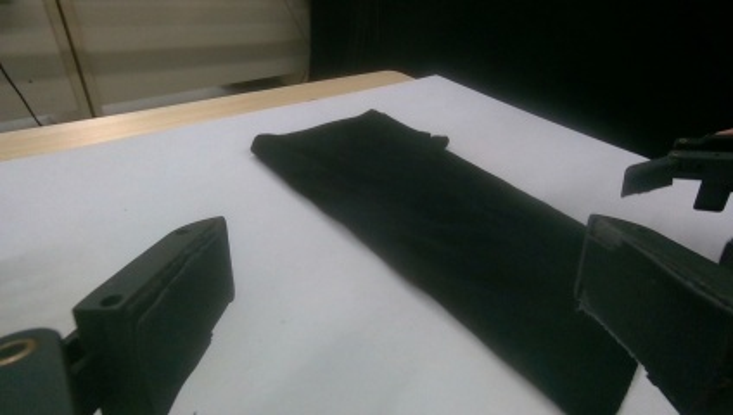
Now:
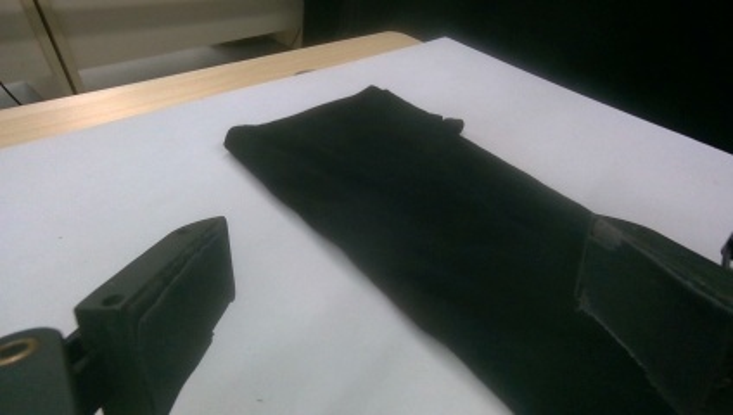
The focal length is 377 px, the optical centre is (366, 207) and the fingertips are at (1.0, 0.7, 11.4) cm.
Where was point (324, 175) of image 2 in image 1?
[333, 173]
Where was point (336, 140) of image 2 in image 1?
[342, 148]
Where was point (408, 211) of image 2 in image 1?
[402, 202]
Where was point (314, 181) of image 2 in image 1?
[325, 177]
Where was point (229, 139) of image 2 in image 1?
[255, 144]
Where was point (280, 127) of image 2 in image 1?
[297, 137]
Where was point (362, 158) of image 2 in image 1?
[363, 162]
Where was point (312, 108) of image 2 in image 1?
[322, 124]
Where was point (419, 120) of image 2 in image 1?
[411, 136]
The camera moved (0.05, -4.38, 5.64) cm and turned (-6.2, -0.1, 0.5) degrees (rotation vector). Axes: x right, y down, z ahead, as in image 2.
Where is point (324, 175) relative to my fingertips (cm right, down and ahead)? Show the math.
In image 1: (333, 173)
Lens distortion: small
Without the rotation = (333, 173) rotated by (6.2, 0.1, -0.5) degrees = (333, 132)
Shift in y = 132 − 175 = -43 px
Pixels from centre = 132 − 207 = -75 px
Depth = (focal length × move down − pixels from centre × move ahead) ÷ shift = (377 × (-4.38) − (-75) × 5.64) ÷ (-43) = (-1651.26 − (-423)) ÷ (-43) = -1228.26 ÷ (-43) = 28.6 cm
Right of the camera = (x − centre x) × depth ÷ focal length = (324 − 366) × 28.6 ÷ 377 = -3.2 cm
Down from the camera = (y − centre y) × depth ÷ focal length = (175 − 207) × 28.6 ÷ 377 = -2.4 cm
Offset = (right, down, depth) − fingertips = (-3.2, -2.4, 28.6) − (1.0, 0.7, 11.4) = (-4.2, -3.1, 17.2) cm
Is that point where the fingertips would close? no
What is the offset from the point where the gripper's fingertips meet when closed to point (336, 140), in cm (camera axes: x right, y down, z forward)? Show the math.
In image 1: (342, 148)
Lens distortion: small
Without the rotation = (342, 148) rotated by (6.2, 0.1, -0.5) degrees = (341, 106)
Shift in y = 106 − 140 = -34 px
Pixels from centre = 106 − 207 = -101 px
Depth = (focal length × move down − pixels from centre × move ahead) ÷ shift = (377 × (-4.38) − (-101) × 5.64) ÷ (-34) = (-1651.26 − (-569.64)) ÷ (-34) = -1081.62 ÷ (-34) = 31.8 cm
Right of the camera = (x − centre x) × depth ÷ focal length = (336 − 366) × 31.8 ÷ 377 = -2.5 cm
Down from the camera = (y − centre y) × depth ÷ focal length = (140 − 207) × 31.8 ÷ 377 = -5.7 cm
Offset = (right, down, depth) − fingertips = (-2.5, -5.7, 31.8) − (1.0, 0.7, 11.4) = (-3.5, -6.4, 20.4) cm
Is that point where the fingertips would close? no
